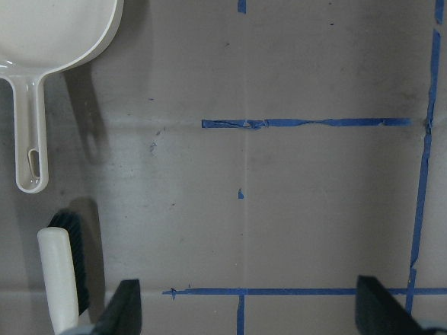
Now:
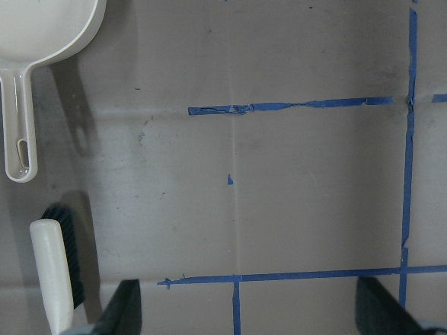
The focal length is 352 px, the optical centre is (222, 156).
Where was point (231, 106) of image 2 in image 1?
[246, 121]
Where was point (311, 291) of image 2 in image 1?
[316, 307]
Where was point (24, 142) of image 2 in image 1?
[35, 152]
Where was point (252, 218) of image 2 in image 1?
[261, 234]
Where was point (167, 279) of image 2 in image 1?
[172, 289]
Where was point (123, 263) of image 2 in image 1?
[129, 271]
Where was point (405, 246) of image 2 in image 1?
[413, 267]
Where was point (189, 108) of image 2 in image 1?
[203, 121]
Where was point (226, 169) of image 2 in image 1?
[237, 183]
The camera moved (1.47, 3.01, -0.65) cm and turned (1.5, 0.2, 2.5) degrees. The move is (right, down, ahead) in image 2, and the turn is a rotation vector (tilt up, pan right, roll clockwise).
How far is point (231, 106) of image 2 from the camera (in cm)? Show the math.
In image 1: (246, 121)
Lens distortion: small
Without the rotation = (246, 121) rotated by (-1.5, -0.2, -2.5) degrees = (243, 129)
Shift in y = 129 - 106 = 23 px
Pixels from centre = 129 - 156 = -27 px
Depth = (focal length * move down - pixels from centre * move ahead) / shift = (352 * 3.01 - (-27) * (-0.65)) / 23 = (1059.52 - 17.55) / 23 = 1041.97 / 23 = 45.3 cm
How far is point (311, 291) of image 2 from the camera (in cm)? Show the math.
In image 1: (316, 307)
Lens distortion: small
Without the rotation = (316, 307) rotated by (-1.5, -0.2, -2.5) degrees = (323, 314)
Shift in y = 314 - 291 = 23 px
Pixels from centre = 314 - 156 = 158 px
Depth = (focal length * move down - pixels from centre * move ahead) / shift = (352 * 3.01 - 158 * (-0.65)) / 23 = (1059.52 - (-102.7)) / 23 = 1162.22 / 23 = 50.5 cm
